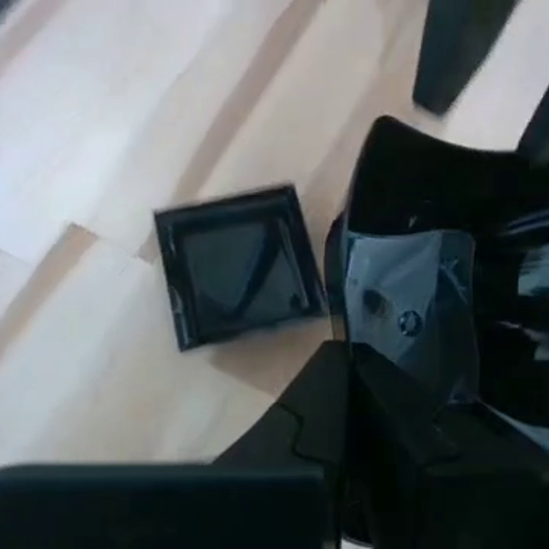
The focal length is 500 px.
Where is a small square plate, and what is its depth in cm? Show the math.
Pixel: (235, 249)
Edge pixels: (167, 281), (312, 250)
Size in the image = √((312 − 167)² + (281 − 250)²) = 148 px
True size ≈ 6.2 cm
Distance = focal length × true size / size in the image = 500 × 6.2 / 148 = 20.9 cm
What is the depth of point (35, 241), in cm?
22.2
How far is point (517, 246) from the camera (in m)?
0.130
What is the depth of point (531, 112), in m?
0.256
